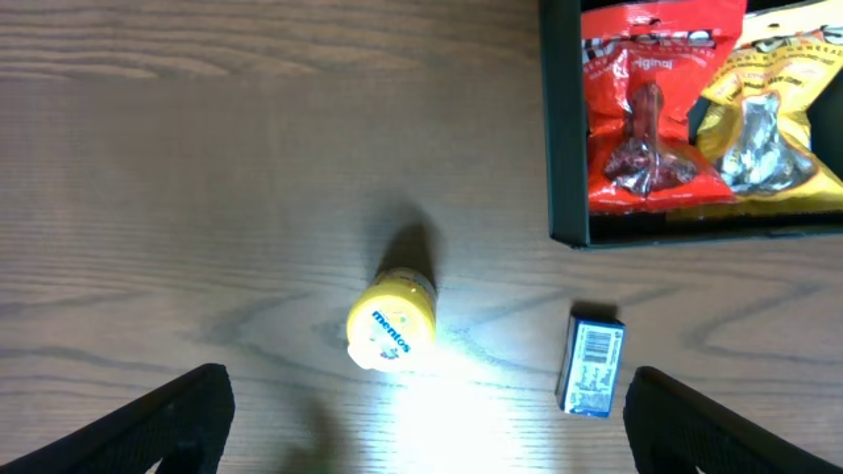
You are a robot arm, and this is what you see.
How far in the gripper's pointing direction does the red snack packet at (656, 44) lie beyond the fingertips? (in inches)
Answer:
Roughly 9.4 in ahead of the tips.
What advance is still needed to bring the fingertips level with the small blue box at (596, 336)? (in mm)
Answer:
193 mm.
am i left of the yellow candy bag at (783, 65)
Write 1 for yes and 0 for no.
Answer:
1
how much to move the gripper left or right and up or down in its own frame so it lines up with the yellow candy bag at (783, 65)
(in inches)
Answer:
The in-plane displacement from the gripper axis to the yellow candy bag at (783, 65) amounts to 9.1 in to the right and 2.0 in up.
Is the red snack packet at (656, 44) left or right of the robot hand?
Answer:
For the red snack packet at (656, 44), it's right.
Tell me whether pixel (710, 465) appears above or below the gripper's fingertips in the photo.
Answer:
In the photo, pixel (710, 465) is below the gripper's fingertips.
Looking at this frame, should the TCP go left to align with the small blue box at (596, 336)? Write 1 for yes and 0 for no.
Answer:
0
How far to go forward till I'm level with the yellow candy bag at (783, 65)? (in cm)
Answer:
The yellow candy bag at (783, 65): 22.3 cm.
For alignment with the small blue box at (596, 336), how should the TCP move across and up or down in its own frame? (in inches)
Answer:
The in-plane displacement from the gripper axis to the small blue box at (596, 336) amounts to 5.2 in to the right and 5.6 in down.
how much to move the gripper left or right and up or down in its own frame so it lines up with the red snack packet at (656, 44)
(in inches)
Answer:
The gripper should go 6.1 in to the right and 2.5 in up.
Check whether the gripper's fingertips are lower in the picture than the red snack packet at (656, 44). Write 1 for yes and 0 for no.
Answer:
1.
